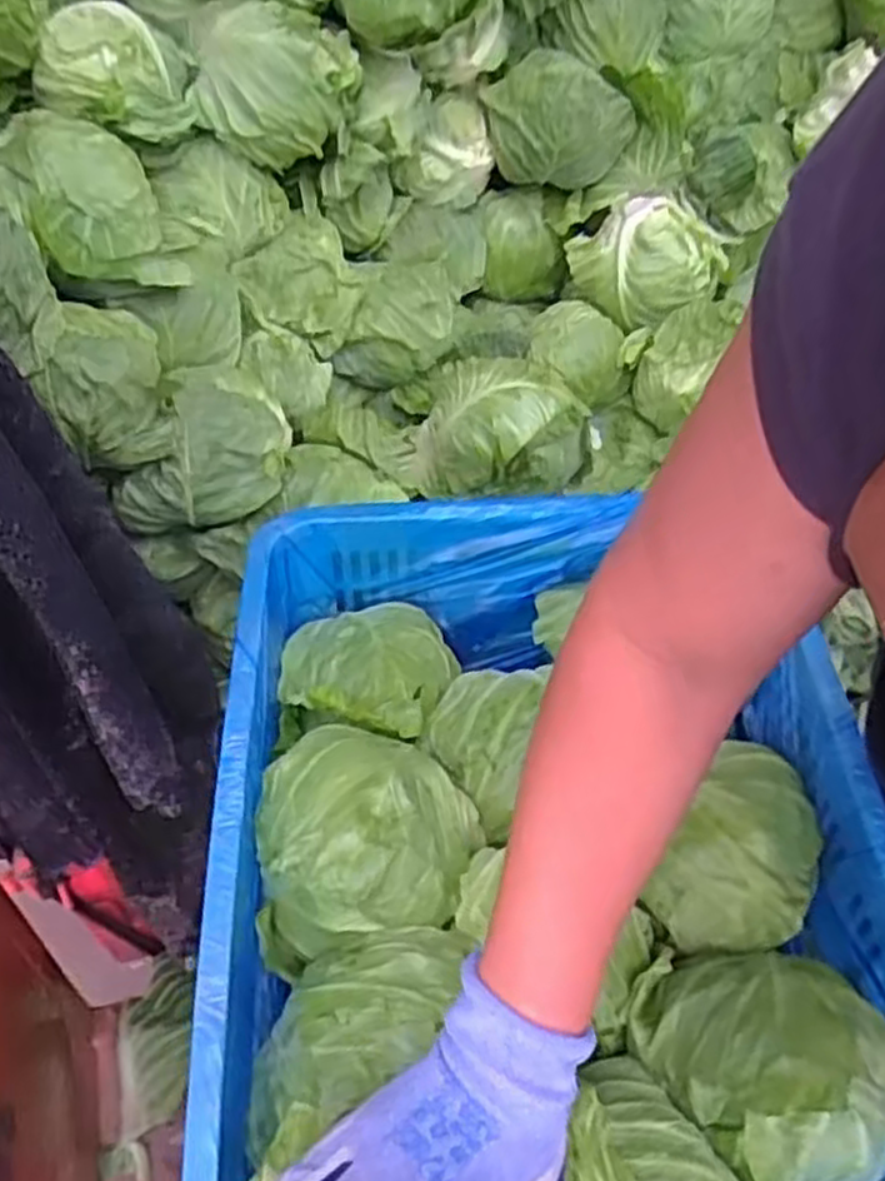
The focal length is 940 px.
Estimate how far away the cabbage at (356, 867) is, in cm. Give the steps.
Endpoints: (324, 725), (324, 954)
Physical span ≈ 16.5 cm
Span in pixels = 954 − 725 = 229 px
Depth = focal length × physical span / span in pixels = 940 × 16.5 / 229 = 67.7 cm
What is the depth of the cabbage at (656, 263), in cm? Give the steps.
Endpoints: (577, 296), (707, 226)
Physical span ≈ 18.1 cm
Span in pixels = √((707 − 577)² + (296 − 226)²) = 148 px
Depth = focal length × physical span / span in pixels = 940 × 18.1 / 148 = 115.0 cm
